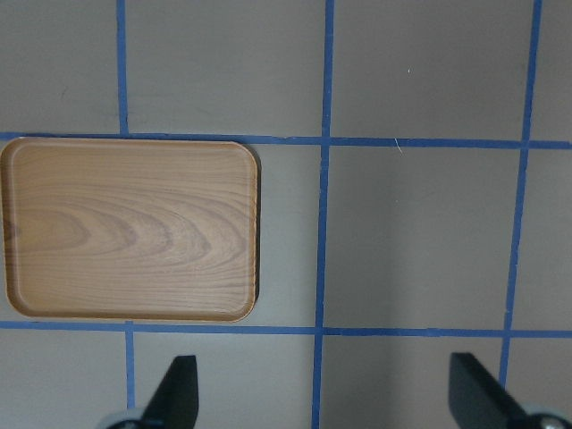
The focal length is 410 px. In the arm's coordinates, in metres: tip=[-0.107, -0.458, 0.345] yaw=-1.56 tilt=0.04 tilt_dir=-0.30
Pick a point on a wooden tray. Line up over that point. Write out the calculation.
Wooden tray: pixel (123, 228)
Spot straight below the gripper: (297, 239)
Offset right in the image ≈ -0.215 m
Offset up in the image ≈ 0.019 m
Image right, in the arm's axes = (cos(yaw), sin(yaw)) = (cos(-1.56), sin(-1.56)) = (0.011, -1.000)
Image up, in the arm's axes = (-sin(yaw), cos(yaw)) = (1.000, 0.011)
Move = offset right × image right + offset up × image up = -0.215 × (0.011, -1.000) + 0.019 × (1.000, 0.011) = (0.017, 0.215) m
Goal = tip + move = (-0.107, -0.458) + (0.017, 0.215) = (-0.090, -0.243) m
Length of the move = √(0.017² + 0.215²) = 0.216 m
Lined up already (within 0.02 m)? 0.216 ≥ 0.02, so no
